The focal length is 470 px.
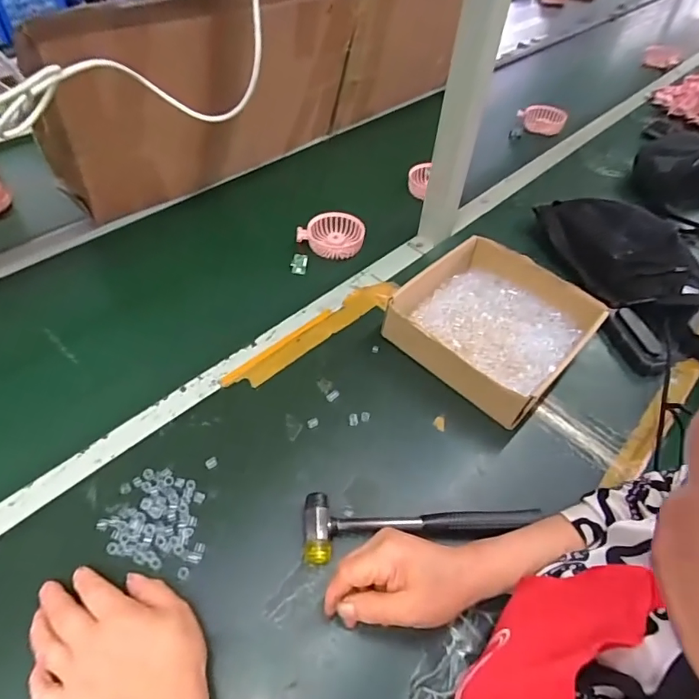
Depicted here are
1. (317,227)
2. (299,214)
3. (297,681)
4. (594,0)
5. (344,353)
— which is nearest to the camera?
(297,681)

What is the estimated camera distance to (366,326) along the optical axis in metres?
0.629

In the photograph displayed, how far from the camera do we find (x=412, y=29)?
934 mm

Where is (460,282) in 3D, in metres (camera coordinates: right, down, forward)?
(0.157, -0.095, 0.664)

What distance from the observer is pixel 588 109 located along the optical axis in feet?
5.015

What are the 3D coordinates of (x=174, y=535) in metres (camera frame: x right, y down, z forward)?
(-0.164, 0.175, 0.443)

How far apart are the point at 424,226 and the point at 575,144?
461 mm

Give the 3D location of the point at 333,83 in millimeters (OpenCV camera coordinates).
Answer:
(-30, -490, 868)

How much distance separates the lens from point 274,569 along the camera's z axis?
0.434 m

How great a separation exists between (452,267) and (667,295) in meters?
0.289

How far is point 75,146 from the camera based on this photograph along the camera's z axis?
0.615 meters

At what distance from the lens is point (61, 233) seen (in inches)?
28.75

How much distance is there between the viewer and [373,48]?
0.922 meters

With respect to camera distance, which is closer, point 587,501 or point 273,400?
point 587,501

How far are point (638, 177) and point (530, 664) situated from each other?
89.4 centimetres

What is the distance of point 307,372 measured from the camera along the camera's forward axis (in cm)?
57.1

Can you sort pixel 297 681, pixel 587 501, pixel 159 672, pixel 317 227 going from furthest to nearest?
1. pixel 317 227
2. pixel 587 501
3. pixel 297 681
4. pixel 159 672

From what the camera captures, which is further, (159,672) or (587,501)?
(587,501)

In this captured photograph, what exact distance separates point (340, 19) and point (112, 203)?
467mm

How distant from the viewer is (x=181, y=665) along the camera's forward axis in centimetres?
35.4

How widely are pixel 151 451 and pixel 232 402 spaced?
9.9 cm

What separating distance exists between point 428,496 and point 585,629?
0.224 m

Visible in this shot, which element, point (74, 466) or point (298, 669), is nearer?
point (298, 669)
